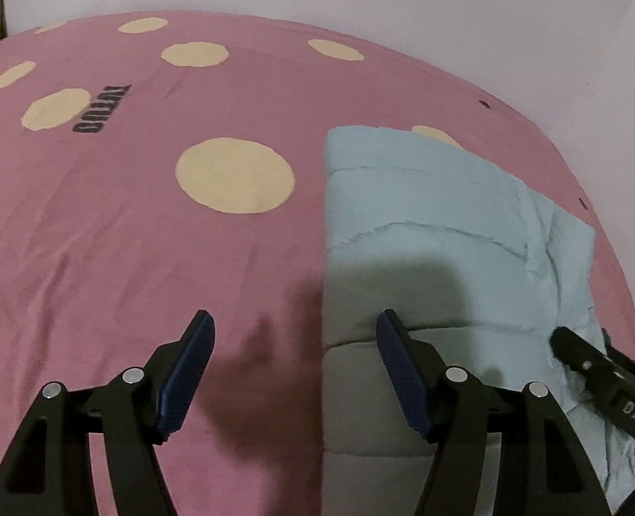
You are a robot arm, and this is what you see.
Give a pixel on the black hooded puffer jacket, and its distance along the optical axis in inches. black hooded puffer jacket not found
Locate a pale blue puffer jacket with one point. <433, 217>
